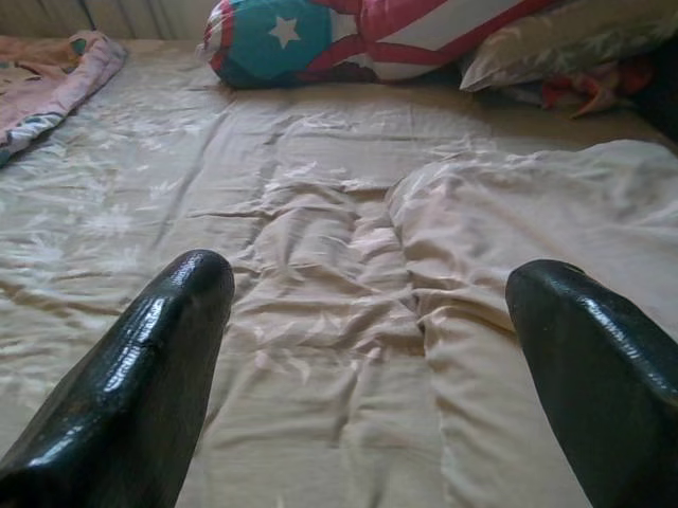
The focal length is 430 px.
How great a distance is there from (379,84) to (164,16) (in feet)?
2.549

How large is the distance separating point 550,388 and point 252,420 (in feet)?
1.190

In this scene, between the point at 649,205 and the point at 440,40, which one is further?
the point at 440,40

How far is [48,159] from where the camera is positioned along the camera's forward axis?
0.788m

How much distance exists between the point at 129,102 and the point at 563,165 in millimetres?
909

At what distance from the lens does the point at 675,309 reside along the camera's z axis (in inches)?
13.88

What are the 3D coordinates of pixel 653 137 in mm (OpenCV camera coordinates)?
(599, -225, 810)

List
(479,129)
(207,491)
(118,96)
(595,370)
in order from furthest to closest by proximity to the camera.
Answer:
1. (118,96)
2. (479,129)
3. (207,491)
4. (595,370)

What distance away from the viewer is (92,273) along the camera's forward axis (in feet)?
1.840

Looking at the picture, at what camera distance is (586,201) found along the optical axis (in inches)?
19.08

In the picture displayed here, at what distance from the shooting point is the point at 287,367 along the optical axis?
445mm

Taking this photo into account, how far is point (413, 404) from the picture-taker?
1.348 feet

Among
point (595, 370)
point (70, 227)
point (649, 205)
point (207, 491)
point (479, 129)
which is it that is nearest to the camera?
point (595, 370)

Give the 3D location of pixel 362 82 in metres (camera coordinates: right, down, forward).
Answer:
(0.053, -0.415, 1.024)

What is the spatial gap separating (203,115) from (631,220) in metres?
0.805

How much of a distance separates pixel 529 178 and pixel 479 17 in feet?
1.543

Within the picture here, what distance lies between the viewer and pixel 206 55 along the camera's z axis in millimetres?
1000

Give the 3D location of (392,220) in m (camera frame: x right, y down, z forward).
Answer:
(0.074, -0.048, 0.616)

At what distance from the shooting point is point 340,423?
400mm

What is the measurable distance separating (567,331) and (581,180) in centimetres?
50.9

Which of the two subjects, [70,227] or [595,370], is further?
[70,227]

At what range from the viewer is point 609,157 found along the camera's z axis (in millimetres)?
534

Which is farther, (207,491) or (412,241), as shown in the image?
(412,241)
